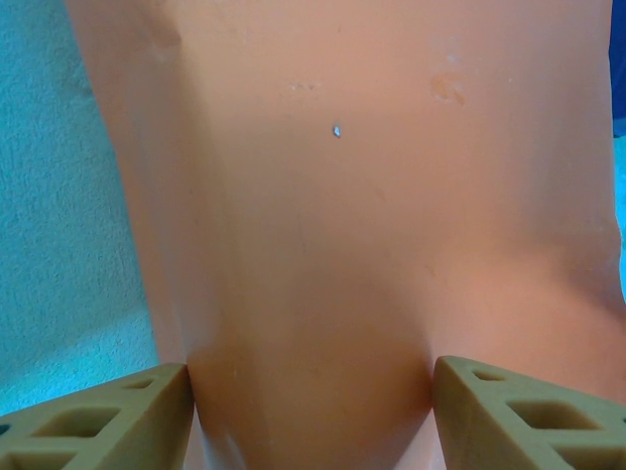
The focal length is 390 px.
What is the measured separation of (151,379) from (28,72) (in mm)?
84

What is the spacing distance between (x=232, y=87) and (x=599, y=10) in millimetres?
135

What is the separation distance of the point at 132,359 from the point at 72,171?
0.06m

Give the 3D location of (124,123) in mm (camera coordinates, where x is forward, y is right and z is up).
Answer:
(106, -52, 31)

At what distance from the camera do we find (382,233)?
0.09m

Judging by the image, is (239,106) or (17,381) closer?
(239,106)

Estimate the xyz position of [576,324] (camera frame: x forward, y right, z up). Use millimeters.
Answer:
(131, 87, -30)

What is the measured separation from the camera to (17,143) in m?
0.10

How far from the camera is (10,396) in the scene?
9.9cm

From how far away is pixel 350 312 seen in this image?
83mm

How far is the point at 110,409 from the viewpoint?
0.07 m

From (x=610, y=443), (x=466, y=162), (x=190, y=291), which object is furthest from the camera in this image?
(x=466, y=162)

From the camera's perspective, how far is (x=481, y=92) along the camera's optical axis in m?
0.10

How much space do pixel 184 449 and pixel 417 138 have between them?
0.09 m

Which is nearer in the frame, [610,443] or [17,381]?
[610,443]

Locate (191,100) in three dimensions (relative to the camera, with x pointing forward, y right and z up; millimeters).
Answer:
(68, -21, 24)

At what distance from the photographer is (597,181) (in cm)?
13.5

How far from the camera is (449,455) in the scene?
0.279 ft

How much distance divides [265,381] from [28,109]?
0.09m

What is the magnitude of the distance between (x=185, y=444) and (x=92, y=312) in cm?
4.6

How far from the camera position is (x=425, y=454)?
0.313 feet

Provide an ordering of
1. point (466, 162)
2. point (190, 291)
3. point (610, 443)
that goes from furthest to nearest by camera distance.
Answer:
1. point (466, 162)
2. point (190, 291)
3. point (610, 443)

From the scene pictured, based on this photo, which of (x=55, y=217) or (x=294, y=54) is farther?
(x=55, y=217)
